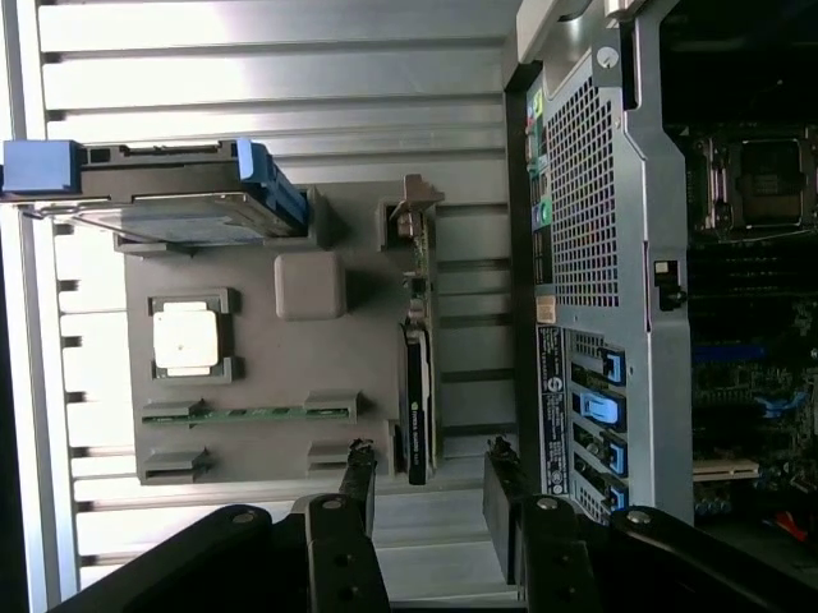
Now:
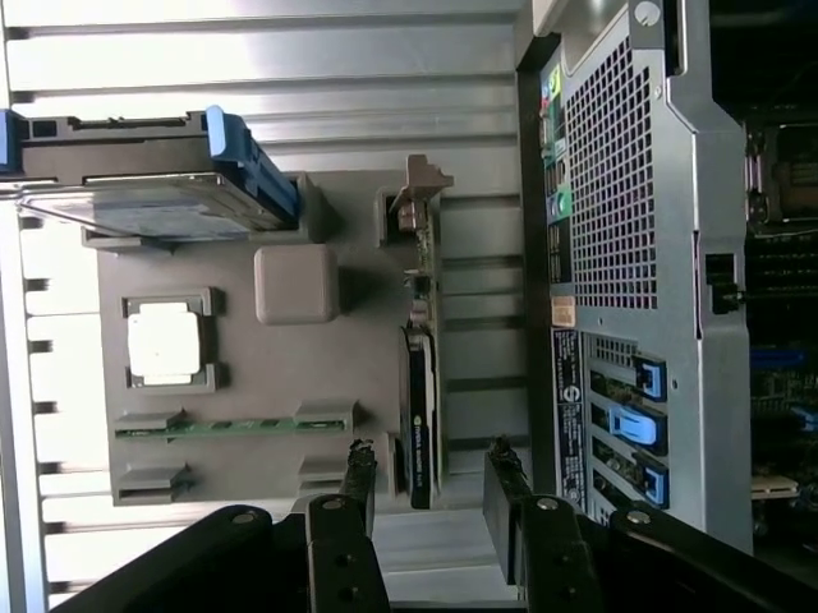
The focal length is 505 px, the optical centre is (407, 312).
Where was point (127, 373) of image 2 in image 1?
[152, 365]
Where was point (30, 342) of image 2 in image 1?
[62, 338]
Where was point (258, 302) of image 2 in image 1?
[278, 302]
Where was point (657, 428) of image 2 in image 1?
[618, 409]
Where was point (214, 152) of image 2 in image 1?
[243, 176]
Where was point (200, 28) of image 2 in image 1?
[217, 52]
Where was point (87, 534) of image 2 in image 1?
[115, 512]
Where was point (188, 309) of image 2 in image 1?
[207, 308]
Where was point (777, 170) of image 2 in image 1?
[741, 182]
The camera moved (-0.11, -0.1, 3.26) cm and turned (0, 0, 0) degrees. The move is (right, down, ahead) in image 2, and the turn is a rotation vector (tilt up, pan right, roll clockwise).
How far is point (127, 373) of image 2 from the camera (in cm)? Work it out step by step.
Same point in image 1: (152, 365)
Lens distortion: small
Corrected for the turn = (152, 365) rotated by (0, 0, 0) degrees = (152, 365)
Parallax in x = 152 - 127 = 25 px
Pixels from centre = 152 - 407 = -255 px
Depth = (focal length * move right - pixels from centre * move ahead) / parallax = (505 * (-0.11) - (-255) * 3.26) / 25 = (-55.55 - (-831.3)) / 25 = 775.75 / 25 = 31.0 cm
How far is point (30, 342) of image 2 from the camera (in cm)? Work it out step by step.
Same point in image 1: (62, 338)
Lens distortion: small
Corrected for the turn = (62, 338) rotated by (0, 0, 0) degrees = (62, 338)
Parallax in x = 62 - 30 = 32 px
Pixels from centre = 62 - 407 = -345 px
Depth = (focal length * move right - pixels from centre * move ahead) / parallax = (505 * (-0.11) - (-345) * 3.26) / 32 = (-55.55 - (-1124.7)) / 32 = 1069.15 / 32 = 33.4 cm
